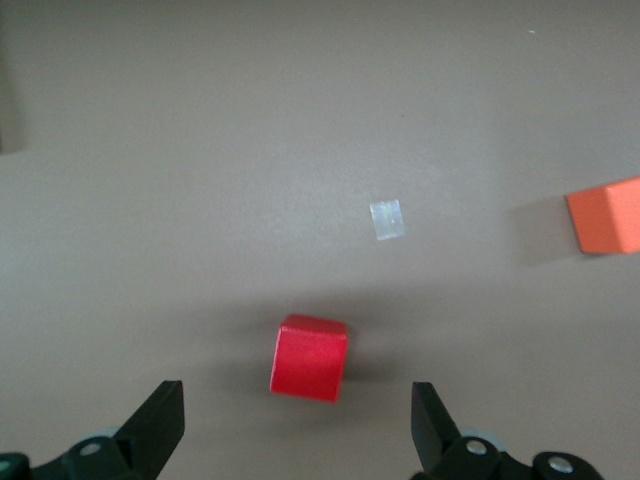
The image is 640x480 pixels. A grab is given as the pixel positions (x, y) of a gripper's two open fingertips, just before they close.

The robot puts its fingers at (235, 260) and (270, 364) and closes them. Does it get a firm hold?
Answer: No

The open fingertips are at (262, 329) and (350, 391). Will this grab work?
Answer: Yes

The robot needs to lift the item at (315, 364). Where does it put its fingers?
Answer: [[265, 344], [356, 359]]

